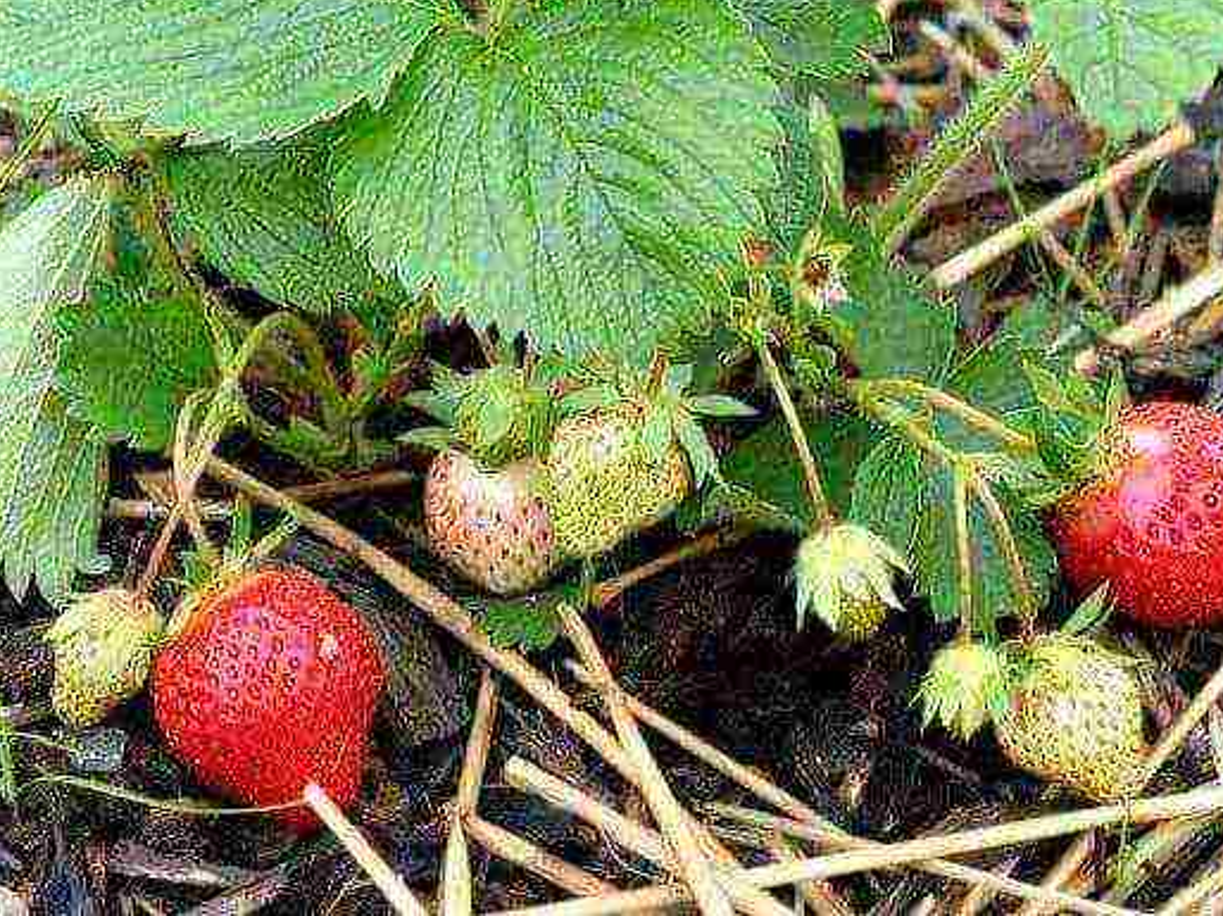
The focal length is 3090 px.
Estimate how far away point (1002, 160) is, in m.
0.516
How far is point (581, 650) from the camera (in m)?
0.441
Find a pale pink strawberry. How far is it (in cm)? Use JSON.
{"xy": [491, 522], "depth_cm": 42.8}
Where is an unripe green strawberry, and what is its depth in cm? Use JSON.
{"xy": [1076, 719], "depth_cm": 40.3}
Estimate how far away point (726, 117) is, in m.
0.391
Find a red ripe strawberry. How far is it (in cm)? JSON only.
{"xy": [270, 691], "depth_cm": 41.1}
